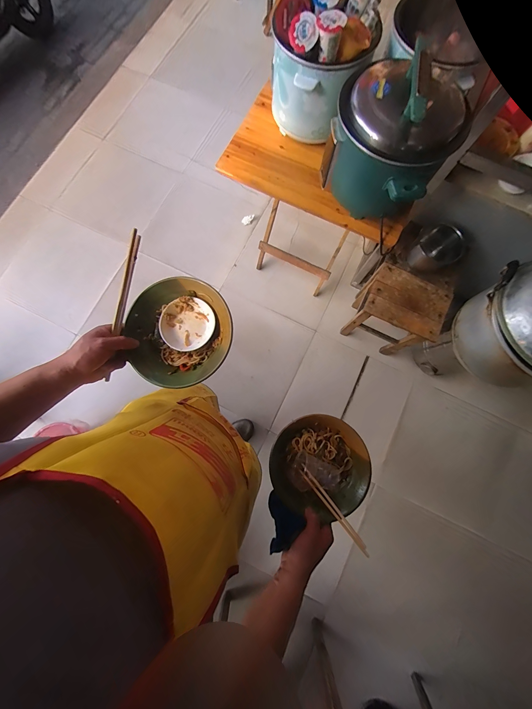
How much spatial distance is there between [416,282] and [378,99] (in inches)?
26.46

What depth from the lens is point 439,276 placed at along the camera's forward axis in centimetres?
109.7

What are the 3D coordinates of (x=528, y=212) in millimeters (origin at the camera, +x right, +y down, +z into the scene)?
(830, -448, 838)

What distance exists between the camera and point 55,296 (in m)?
1.732

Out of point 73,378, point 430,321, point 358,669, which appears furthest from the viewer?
point 358,669

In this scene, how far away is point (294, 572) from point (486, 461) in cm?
152.4

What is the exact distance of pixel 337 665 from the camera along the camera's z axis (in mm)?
1305

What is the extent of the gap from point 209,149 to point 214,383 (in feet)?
4.753

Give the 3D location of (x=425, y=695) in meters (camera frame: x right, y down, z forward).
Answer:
(0.663, 1.419, 1.105)

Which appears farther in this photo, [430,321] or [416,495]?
[416,495]

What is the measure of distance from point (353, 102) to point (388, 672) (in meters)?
2.198

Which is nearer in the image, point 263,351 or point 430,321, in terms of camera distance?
point 430,321

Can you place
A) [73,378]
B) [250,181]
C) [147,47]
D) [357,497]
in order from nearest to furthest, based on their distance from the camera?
[73,378] < [357,497] < [250,181] < [147,47]

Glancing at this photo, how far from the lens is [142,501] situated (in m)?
0.251

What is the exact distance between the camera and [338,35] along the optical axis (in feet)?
2.154

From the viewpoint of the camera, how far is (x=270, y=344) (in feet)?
4.759

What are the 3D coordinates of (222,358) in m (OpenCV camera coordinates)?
(-0.074, 0.006, 0.448)

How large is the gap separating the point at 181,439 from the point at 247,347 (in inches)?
42.20

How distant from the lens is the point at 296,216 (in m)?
1.554

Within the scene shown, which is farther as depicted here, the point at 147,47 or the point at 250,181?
the point at 147,47

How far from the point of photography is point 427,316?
1084mm

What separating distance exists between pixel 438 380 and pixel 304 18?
1.517 metres

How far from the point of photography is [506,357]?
87.9cm
